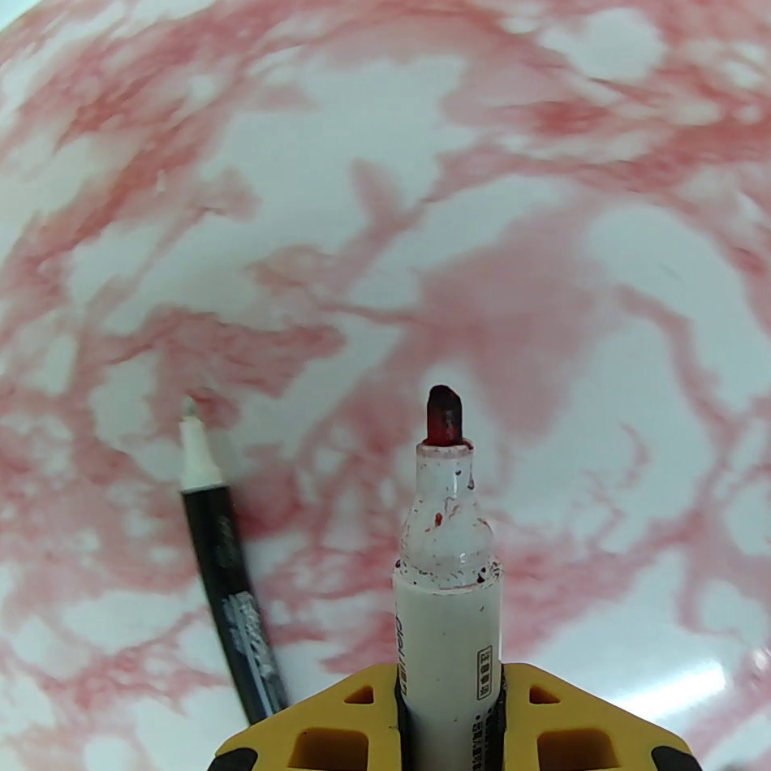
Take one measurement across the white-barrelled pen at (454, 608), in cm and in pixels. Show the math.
Actual span ≈ 1.4 cm
Edge pixels: (396, 608), (501, 608)
Apparent span = 501 - 396 = 105 px
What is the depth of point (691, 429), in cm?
15.5
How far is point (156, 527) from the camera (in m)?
0.153
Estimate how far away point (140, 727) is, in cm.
15.0
